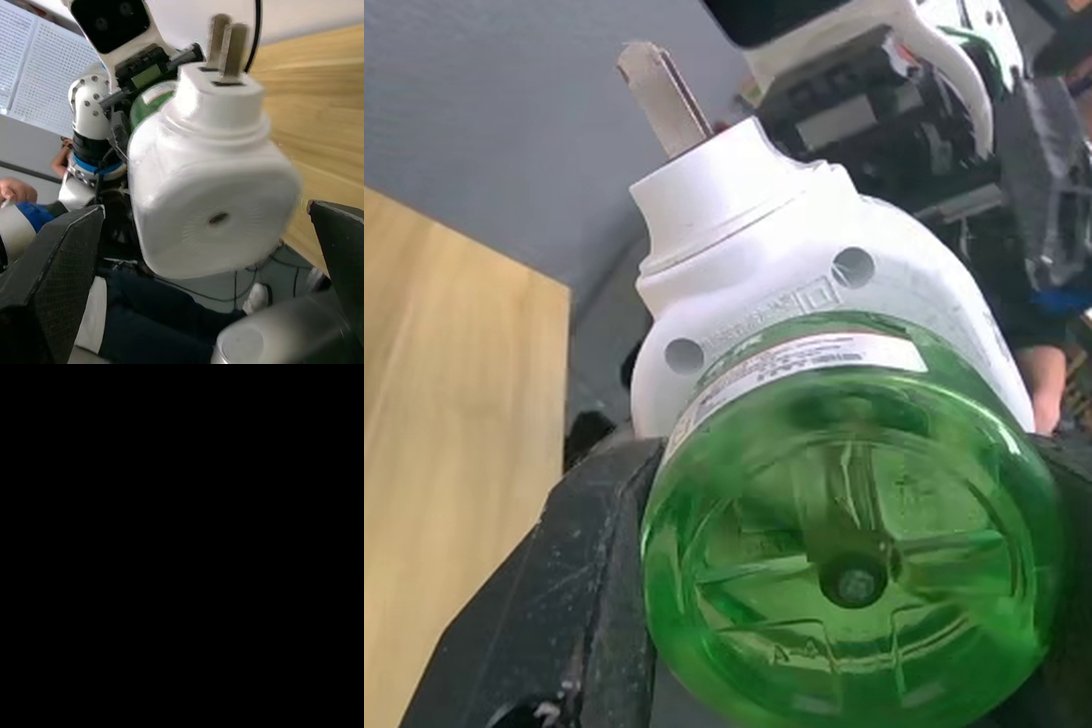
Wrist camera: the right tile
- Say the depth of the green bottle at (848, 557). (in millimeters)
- ~81 mm
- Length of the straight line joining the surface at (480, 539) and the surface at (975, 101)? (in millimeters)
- ~296 mm
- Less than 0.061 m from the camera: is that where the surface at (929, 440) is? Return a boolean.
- false
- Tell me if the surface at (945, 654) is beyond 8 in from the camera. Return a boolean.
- false
